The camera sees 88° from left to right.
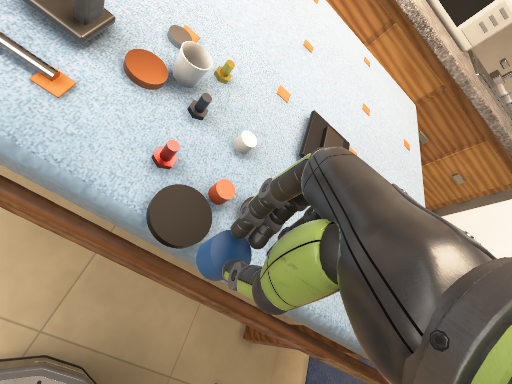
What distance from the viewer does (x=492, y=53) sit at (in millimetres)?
2500

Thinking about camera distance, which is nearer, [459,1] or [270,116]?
[270,116]

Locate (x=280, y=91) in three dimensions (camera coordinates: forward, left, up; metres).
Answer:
(0.634, -0.058, 0.240)

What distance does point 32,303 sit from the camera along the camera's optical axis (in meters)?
0.82

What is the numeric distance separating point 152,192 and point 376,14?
1730mm

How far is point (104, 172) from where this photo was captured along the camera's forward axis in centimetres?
34.5

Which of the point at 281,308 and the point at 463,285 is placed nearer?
the point at 463,285

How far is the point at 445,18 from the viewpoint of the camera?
1.67m

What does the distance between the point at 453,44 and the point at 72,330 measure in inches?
96.90

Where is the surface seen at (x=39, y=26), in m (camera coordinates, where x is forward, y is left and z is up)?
(0.361, 0.294, 0.225)

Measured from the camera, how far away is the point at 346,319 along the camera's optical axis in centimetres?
50.7

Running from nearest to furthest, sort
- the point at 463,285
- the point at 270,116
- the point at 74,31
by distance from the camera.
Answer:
1. the point at 463,285
2. the point at 74,31
3. the point at 270,116

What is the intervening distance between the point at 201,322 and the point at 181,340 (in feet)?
0.32

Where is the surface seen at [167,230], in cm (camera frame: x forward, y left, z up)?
(35.1, 11.7, -5.1)

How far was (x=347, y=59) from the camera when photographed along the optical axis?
3.135 ft

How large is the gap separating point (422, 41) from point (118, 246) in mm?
1911

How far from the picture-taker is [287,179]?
0.512 ft

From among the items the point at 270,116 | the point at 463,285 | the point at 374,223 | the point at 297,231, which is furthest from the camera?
the point at 270,116

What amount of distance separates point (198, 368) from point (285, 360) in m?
0.44

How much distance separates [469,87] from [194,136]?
1889 millimetres

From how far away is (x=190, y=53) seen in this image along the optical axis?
0.46 metres

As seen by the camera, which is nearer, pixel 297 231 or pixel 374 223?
pixel 374 223

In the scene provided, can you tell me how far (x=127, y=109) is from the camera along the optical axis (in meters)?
0.39
